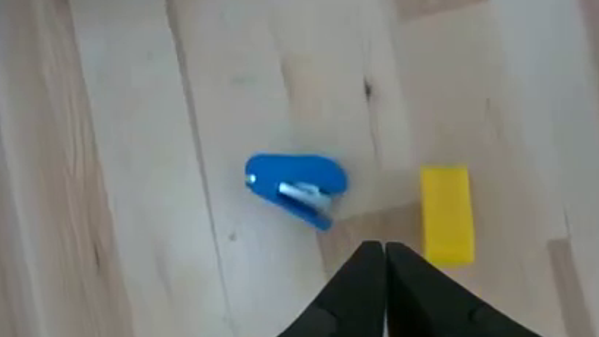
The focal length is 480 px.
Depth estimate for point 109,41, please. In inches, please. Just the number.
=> 8.5
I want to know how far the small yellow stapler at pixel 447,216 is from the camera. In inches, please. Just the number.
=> 6.6
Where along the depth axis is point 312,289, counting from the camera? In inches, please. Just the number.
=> 7.7
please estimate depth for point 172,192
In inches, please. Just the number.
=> 8.2
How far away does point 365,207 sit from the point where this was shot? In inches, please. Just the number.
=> 7.6
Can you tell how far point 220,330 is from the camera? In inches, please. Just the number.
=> 8.0
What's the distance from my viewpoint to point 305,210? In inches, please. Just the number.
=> 7.4
